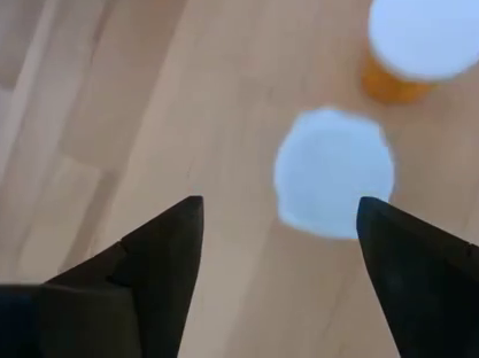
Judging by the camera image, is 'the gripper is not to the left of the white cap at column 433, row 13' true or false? False.
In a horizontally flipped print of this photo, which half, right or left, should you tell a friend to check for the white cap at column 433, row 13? Left.
